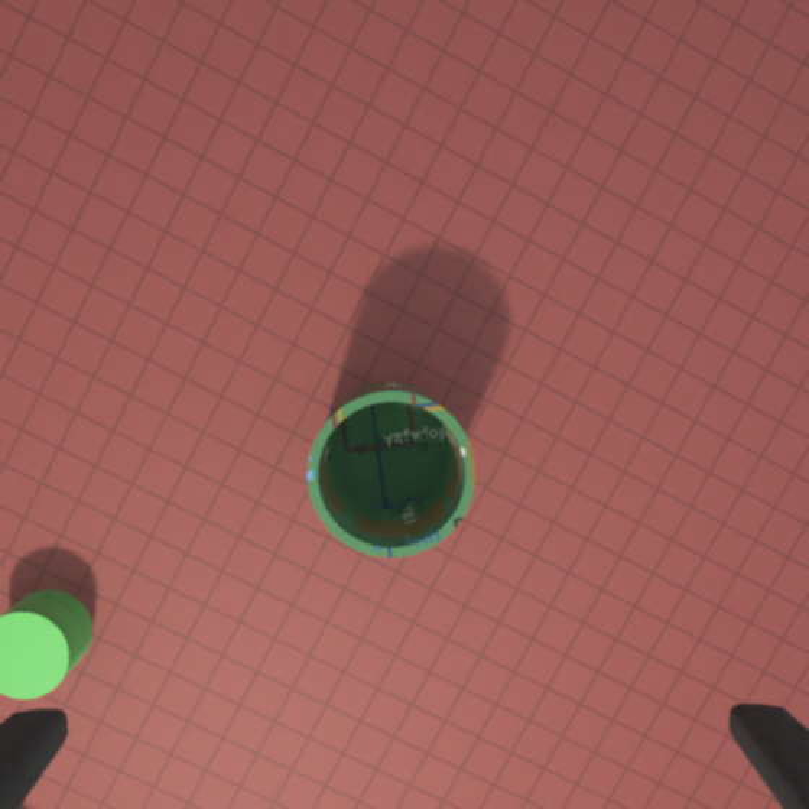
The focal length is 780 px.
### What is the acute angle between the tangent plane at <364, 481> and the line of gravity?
90 degrees

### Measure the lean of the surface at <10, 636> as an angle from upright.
90 degrees

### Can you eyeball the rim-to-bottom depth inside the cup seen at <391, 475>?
0.048 m

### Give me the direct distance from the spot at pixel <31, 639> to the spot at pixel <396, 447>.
0.142 m

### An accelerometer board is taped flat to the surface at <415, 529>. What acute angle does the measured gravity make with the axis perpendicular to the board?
89 degrees

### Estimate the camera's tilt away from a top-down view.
6 degrees

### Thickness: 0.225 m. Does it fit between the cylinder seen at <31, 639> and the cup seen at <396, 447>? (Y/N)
N

